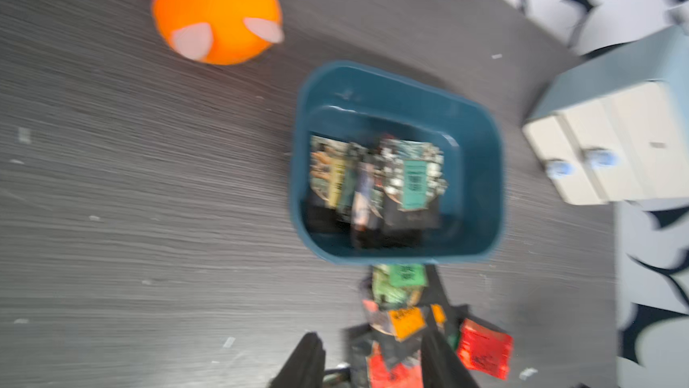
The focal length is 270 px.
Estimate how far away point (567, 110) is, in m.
0.384
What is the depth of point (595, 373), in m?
0.486
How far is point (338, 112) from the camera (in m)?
0.294
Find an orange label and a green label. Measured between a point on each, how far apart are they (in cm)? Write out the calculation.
Orange label: at (407, 321), depth ≈ 29.7 cm
Green label: at (415, 168), depth ≈ 28.8 cm
Gap in the image plane ≈ 15.6 cm
Depth gap = 29.7 - 28.8 = 0.9 cm
Distance = sqrt(gap in the image plane^2 + depth gap^2) = sqrt(15.6^2 + 0.9^2) = 15.6 cm
